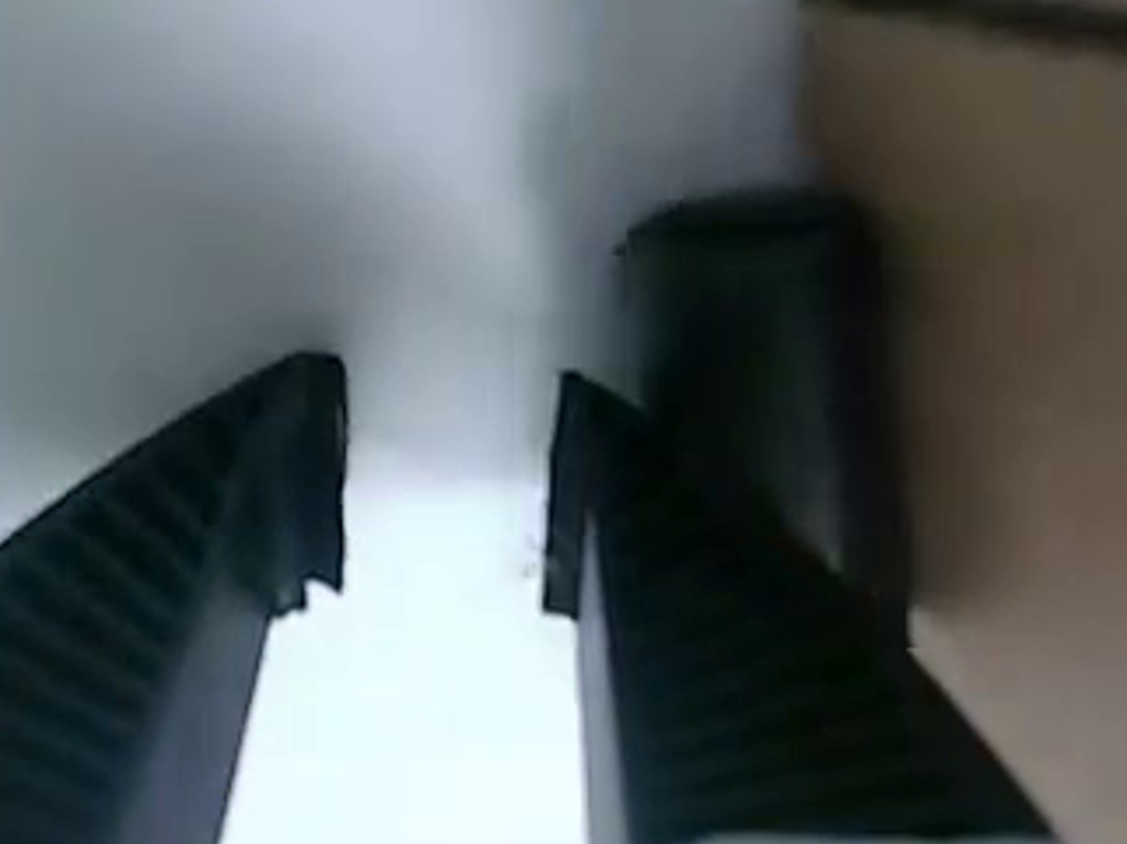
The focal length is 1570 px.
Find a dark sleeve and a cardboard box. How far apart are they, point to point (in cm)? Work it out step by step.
Dark sleeve: at (736, 358), depth ≈ 12.0 cm
Cardboard box: at (1104, 271), depth ≈ 10.2 cm
Gap across the image ≈ 2.2 cm
Depth gap = 12.0 − 10.2 = 1.8 cm
Straight-line distance = √(gap across the image² + depth gap²) = √(2.2² + 1.8²) = 2.8 cm
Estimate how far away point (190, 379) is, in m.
0.12
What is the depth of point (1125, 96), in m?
0.10
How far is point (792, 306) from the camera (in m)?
0.12
